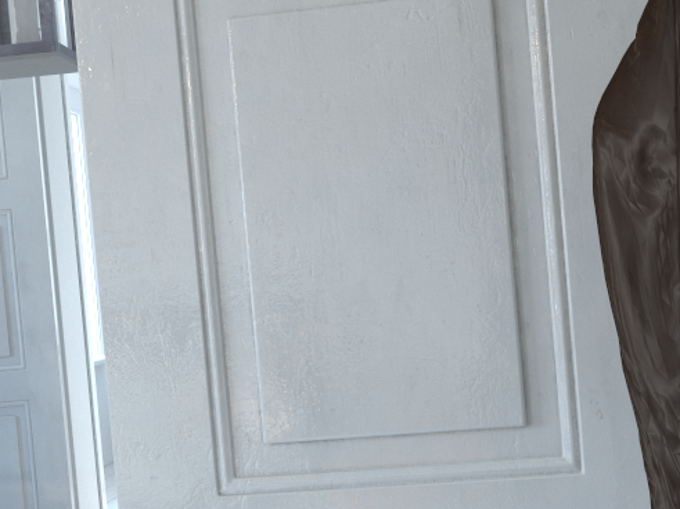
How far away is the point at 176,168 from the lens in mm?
1433

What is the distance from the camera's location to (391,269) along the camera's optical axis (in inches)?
54.9

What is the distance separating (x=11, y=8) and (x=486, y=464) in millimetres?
2044

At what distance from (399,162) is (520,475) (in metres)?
0.38

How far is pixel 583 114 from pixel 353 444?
1.49ft

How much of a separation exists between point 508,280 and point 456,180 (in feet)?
0.42

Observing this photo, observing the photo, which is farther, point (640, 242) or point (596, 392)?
point (596, 392)

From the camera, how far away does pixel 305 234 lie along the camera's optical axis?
1.41m

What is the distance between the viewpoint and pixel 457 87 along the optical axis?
1.38 meters

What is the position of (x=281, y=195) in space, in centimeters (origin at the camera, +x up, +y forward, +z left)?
(7, 141, 7)

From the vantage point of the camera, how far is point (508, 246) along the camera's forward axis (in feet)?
4.51

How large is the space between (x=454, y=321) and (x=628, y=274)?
35cm

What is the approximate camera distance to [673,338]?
3.44ft

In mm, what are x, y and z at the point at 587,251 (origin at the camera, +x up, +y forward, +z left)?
(4, 1361, -276)

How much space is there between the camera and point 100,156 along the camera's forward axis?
145cm

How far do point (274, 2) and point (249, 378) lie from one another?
43 centimetres

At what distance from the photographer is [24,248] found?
182 inches

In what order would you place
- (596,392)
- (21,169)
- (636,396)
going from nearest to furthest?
(636,396) < (596,392) < (21,169)

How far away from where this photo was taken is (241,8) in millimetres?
1431

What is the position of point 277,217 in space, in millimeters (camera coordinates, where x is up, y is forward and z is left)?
(42, 1415, 71)

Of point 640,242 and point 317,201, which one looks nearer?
point 640,242

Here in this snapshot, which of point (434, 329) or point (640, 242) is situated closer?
point (640, 242)

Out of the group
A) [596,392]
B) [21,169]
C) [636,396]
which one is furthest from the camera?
[21,169]
